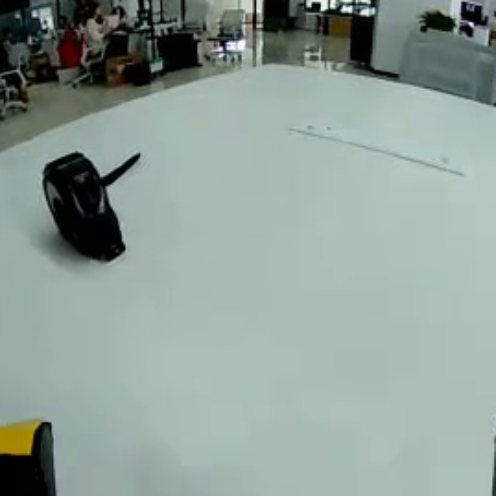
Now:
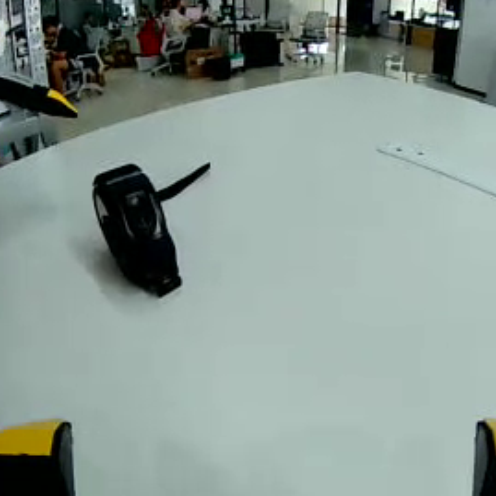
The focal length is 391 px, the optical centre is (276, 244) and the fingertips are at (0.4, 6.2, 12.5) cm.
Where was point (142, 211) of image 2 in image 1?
[89, 188]
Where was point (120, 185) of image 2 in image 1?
[68, 169]
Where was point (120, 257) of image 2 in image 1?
[70, 233]
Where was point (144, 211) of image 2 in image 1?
[91, 188]
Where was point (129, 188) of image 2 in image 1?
[76, 171]
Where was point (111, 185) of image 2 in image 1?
[61, 169]
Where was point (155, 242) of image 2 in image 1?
[101, 216]
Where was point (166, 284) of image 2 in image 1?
[113, 250]
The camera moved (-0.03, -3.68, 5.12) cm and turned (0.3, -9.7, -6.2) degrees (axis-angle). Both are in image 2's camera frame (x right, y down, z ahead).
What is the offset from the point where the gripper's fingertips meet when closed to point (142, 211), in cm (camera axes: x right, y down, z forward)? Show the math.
In image 1: (89, 188)
Lens distortion: too large to triangulate
Estimated depth ≈ 29.3 cm
Right of the camera ≈ -10.5 cm
Down from the camera ≈ -2.6 cm
Offset = (right, down, depth) - fingertips = (-10.5, -2.6, 29.3) - (0.4, 6.2, 12.5) = (-10.9, -8.8, 16.8) cm
Between the fingers? no
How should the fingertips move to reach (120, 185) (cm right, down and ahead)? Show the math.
In image 1: (68, 169)
Lens distortion: too large to triangulate
Estimated depth ≈ 29.2 cm
Right of the camera ≈ -12.4 cm
Down from the camera ≈ -4.7 cm
Offset = (right, down, depth) - fingertips = (-12.4, -4.7, 29.2) - (0.4, 6.2, 12.5) = (-12.8, -10.9, 16.7) cm
Between the fingers? no
